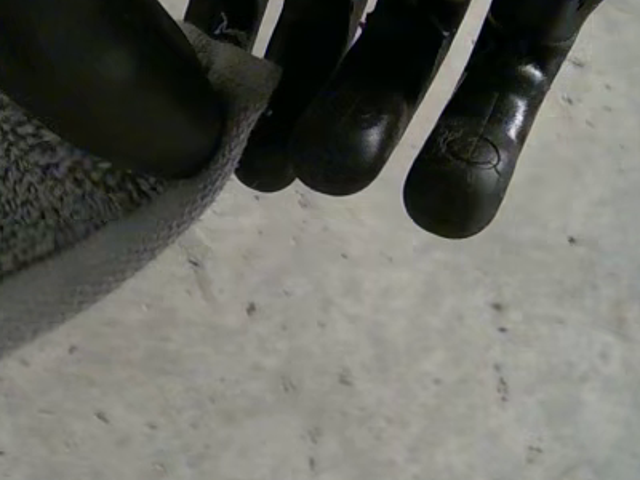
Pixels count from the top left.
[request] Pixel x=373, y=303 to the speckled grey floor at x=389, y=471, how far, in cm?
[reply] About 15.3 cm.
